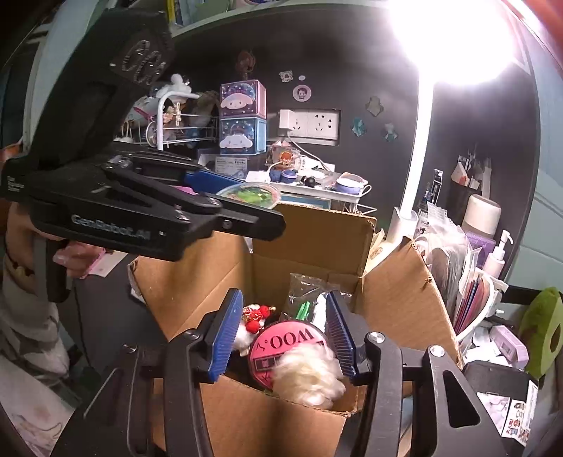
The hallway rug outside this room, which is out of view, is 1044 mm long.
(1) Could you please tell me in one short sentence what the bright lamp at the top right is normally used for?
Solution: It is normally used to light up the area around it.
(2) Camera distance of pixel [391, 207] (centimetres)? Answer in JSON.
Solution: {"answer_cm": 51.9}
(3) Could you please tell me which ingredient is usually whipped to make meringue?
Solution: Egg whites
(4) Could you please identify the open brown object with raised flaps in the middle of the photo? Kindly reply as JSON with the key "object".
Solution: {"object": "cardboard box"}
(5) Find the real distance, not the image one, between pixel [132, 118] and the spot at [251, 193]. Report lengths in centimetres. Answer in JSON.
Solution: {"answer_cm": 47.8}
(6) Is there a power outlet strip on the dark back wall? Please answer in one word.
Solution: Yes
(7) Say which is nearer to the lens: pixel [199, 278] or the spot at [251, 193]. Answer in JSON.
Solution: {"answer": "spot at [251, 193]"}
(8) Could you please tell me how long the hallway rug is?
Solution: 1044 mm
